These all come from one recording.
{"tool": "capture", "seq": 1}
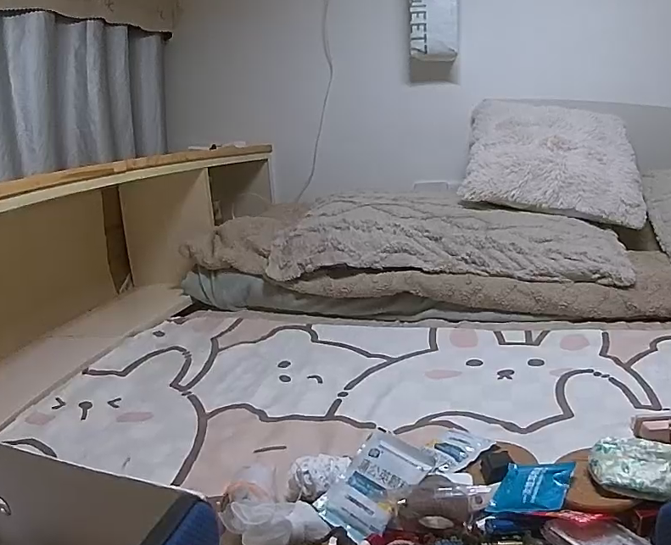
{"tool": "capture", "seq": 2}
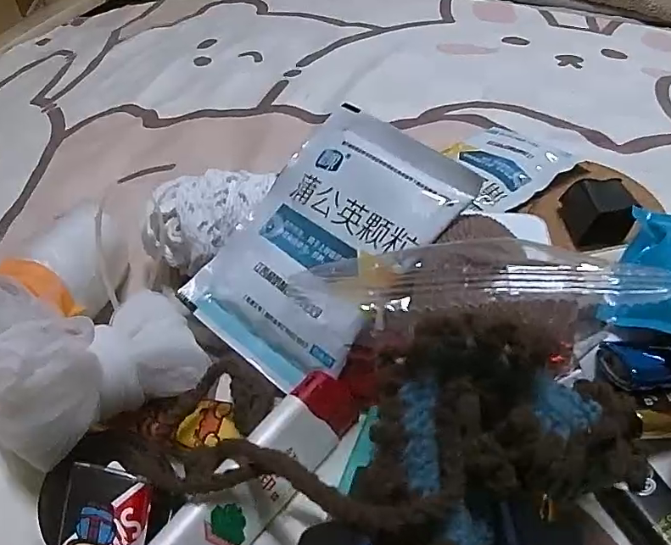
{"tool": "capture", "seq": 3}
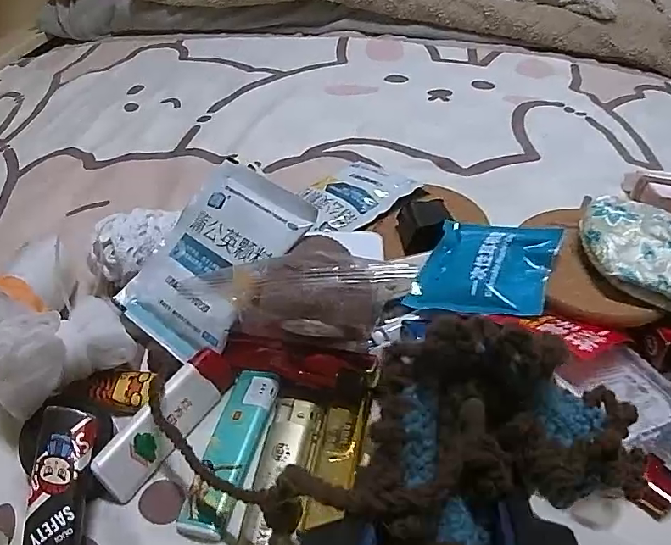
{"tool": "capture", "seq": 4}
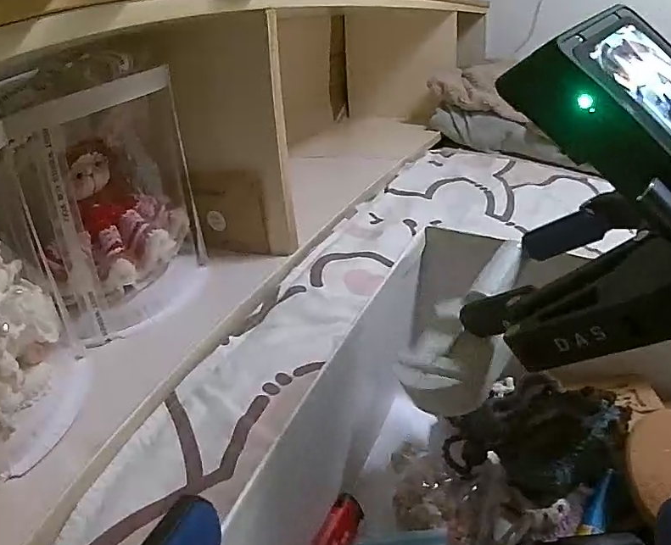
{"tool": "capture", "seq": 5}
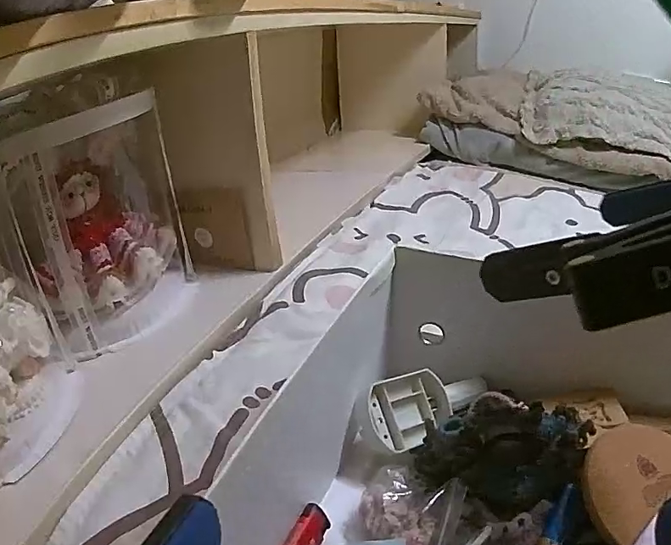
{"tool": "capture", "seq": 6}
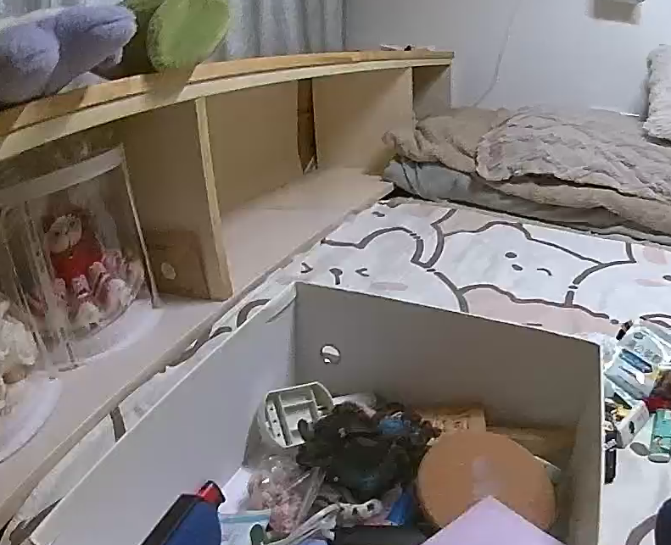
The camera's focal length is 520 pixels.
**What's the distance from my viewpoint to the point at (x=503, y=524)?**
267 millimetres

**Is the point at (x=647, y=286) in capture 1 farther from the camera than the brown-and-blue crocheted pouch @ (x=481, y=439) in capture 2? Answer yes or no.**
yes

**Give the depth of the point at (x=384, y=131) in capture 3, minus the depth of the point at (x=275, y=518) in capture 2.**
278 millimetres

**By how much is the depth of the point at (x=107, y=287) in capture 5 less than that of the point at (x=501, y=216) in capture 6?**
536 millimetres

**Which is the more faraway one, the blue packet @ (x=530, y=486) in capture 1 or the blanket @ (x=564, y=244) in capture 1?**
the blanket

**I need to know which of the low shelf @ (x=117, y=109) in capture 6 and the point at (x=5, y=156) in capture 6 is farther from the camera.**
the low shelf @ (x=117, y=109) in capture 6

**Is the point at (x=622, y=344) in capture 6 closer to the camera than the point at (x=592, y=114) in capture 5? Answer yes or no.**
yes

